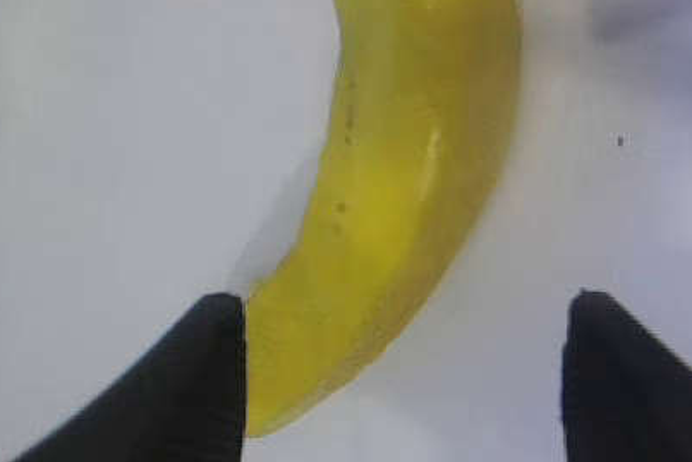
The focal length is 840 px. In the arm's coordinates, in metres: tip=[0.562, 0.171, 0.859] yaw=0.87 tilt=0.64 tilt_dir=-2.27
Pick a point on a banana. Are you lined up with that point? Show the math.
Banana: pixel (423, 112)
Where the gripper would land if it went straight down: (628, 171)
Offset right in the picture ≈ -0.029 m
Offset up in the picture ≈ 0.017 m
Picture right, in the arm's axes = (cos(yaw), sin(yaw)) = (cos(0.87), sin(0.87)) = (0.645, 0.764)
Picture up, in the arm's axes = (-sin(yaw), cos(yaw)) = (-0.764, 0.645)
Move = offset right × picture right + offset up × picture up = -0.029 × (0.645, 0.764) + 0.017 × (-0.764, 0.645) = (-0.032, -0.011) m
New position = tip + move = (0.562, 0.171) + (-0.032, -0.011) = (0.530, 0.160) m
Distance to move = √((-0.032)² + (-0.011)²) = 0.034 m
Lined up (within 0.02 m)? 0.034 ≥ 0.02, so no
